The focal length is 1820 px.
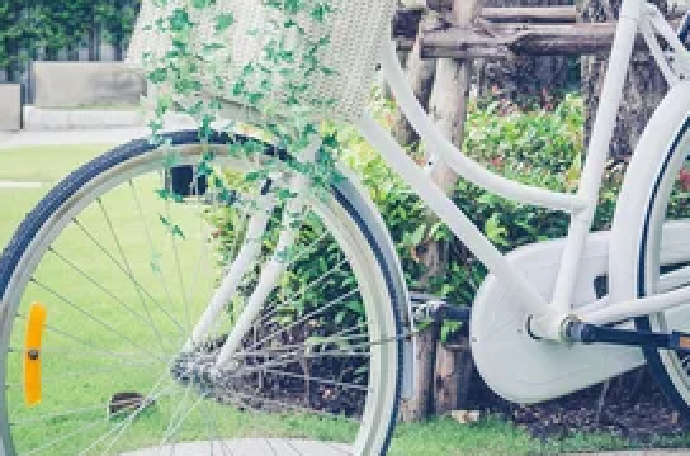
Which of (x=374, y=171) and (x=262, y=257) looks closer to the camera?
(x=262, y=257)

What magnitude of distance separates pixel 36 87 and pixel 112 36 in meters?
0.87

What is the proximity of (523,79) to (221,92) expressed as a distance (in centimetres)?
521

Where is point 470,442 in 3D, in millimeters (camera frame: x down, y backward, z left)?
(505, -4303, -296)

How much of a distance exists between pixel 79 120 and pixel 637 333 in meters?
12.5

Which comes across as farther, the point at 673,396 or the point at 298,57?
the point at 673,396

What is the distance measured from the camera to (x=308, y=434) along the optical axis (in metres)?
4.35

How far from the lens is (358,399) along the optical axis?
4.69 m

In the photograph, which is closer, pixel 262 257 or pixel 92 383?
pixel 262 257

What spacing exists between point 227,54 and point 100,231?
5742 mm

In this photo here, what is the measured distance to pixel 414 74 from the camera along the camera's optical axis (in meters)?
5.68

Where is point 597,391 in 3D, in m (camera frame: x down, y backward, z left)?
(0.41, -4.59, -0.64)

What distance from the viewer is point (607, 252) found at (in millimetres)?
3746

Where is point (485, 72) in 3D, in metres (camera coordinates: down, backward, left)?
(-0.70, -8.12, -0.63)

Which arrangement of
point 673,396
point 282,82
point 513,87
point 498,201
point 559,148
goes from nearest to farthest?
point 282,82 < point 673,396 < point 498,201 < point 559,148 < point 513,87

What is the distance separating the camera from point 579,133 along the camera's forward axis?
6.16m

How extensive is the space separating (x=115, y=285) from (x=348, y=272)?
2.70 meters

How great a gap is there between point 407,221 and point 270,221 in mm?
1391

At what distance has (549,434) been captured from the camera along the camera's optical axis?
14.4ft

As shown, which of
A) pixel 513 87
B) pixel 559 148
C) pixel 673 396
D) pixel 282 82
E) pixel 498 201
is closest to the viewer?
pixel 282 82

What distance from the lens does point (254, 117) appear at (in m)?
3.13

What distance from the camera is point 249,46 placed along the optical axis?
9.82ft

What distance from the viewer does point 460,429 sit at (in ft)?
14.5
